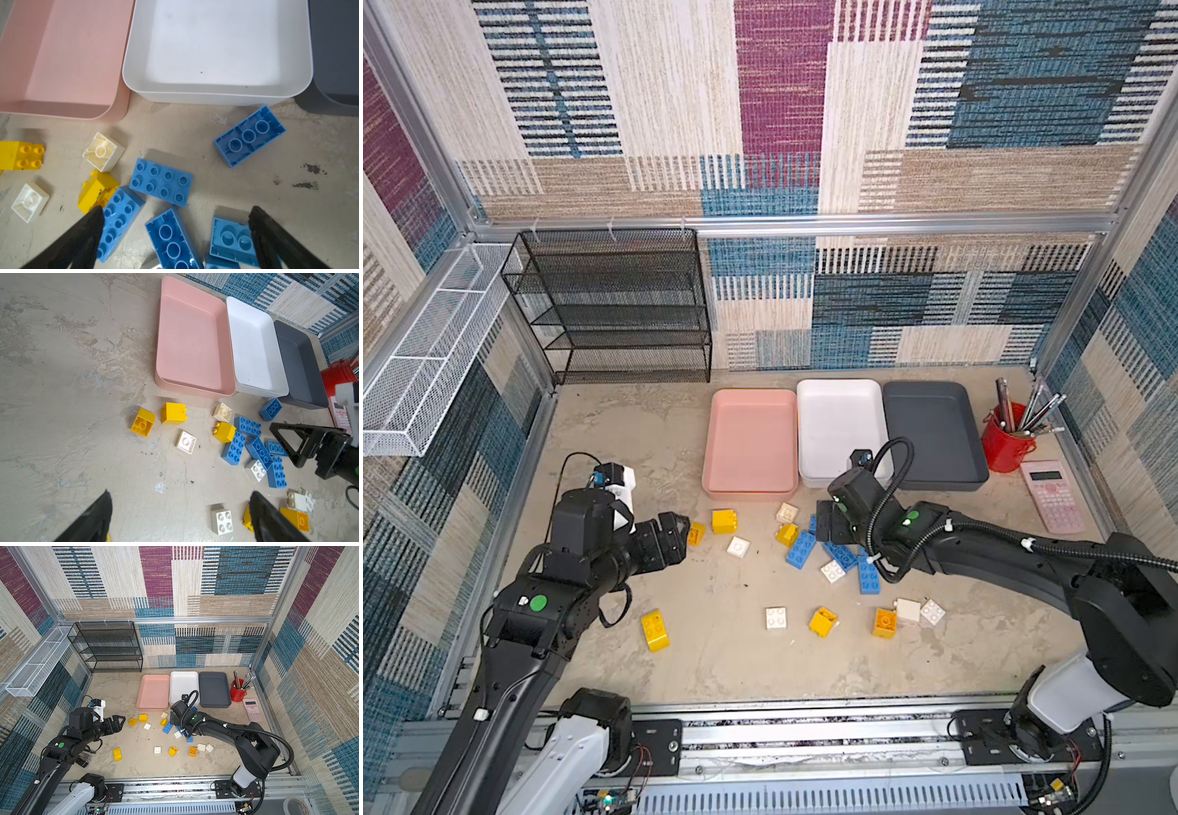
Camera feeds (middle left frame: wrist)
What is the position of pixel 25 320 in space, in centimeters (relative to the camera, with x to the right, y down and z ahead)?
(-26.4, -14.0, 27.8)

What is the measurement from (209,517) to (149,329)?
1.262ft

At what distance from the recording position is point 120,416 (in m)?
0.29

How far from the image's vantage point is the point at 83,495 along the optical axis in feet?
0.79

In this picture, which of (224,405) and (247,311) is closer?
(224,405)

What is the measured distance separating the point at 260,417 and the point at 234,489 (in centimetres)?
19.1

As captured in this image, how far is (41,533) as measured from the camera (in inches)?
8.37

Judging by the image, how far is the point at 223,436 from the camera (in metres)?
0.34

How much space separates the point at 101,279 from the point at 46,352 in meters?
0.21

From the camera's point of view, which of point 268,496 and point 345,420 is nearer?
point 268,496

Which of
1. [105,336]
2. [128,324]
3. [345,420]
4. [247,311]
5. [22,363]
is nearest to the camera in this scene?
[22,363]

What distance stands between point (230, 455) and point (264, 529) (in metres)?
0.25

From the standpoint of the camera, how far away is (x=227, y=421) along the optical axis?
1.166ft

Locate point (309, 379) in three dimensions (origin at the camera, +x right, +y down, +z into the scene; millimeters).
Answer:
(455, -93, 563)

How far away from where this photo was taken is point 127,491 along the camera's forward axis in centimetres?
26.3

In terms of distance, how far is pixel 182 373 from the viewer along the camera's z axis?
1.211 ft

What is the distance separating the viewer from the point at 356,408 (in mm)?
234

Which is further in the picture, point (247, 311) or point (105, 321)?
point (247, 311)

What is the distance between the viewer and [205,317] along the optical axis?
454mm

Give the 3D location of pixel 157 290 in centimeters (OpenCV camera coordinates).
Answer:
(-5.6, -28.3, 41.6)

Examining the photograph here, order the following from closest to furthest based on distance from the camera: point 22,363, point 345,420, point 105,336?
1. point 22,363
2. point 105,336
3. point 345,420

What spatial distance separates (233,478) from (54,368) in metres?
0.39

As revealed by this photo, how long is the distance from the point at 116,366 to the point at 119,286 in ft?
0.66
